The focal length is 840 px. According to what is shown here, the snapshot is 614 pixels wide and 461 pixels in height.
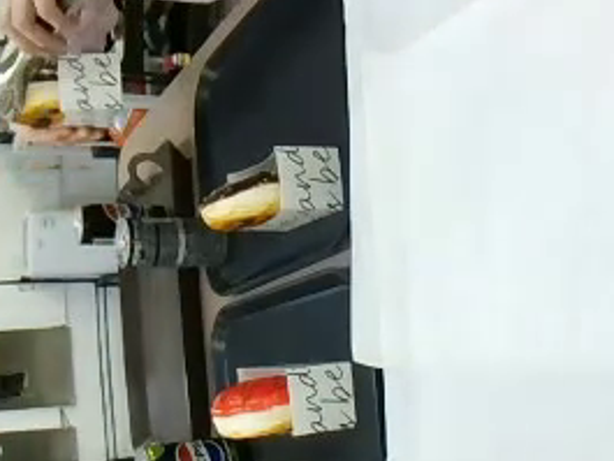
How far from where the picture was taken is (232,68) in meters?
0.832

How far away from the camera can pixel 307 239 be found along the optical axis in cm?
69.4

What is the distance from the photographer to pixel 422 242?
19.99 inches

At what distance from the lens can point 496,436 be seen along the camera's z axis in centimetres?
46.3

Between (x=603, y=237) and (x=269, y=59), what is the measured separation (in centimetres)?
43.2

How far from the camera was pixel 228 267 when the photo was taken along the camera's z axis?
825mm

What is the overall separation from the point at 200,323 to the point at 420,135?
0.449 meters

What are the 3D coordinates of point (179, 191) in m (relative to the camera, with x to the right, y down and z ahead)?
(-0.141, -0.045, 0.932)

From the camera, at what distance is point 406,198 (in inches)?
20.40

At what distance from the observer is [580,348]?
0.415m

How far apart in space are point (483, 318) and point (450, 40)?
17.0 cm

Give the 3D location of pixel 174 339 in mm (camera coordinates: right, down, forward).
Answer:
(-145, 117, 910)

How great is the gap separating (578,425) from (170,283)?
58.5 centimetres

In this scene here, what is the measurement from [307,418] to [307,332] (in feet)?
0.286

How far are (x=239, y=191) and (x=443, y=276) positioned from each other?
229mm

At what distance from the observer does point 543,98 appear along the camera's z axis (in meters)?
0.439

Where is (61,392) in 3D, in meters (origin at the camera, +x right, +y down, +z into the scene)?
(-1.110, 0.710, 3.647)

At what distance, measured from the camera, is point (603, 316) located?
40.5 centimetres
